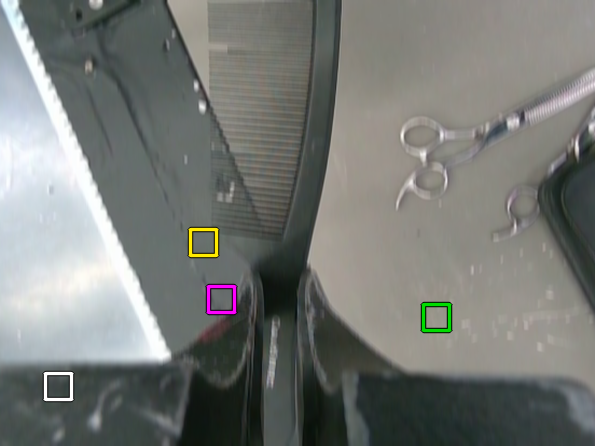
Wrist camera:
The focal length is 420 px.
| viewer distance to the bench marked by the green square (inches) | 12.6 |
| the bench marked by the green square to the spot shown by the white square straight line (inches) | 12.5 |
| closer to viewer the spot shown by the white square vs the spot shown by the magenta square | spot shown by the white square |
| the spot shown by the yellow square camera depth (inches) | 13.4 |
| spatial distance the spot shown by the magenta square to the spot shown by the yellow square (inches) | 1.9 |
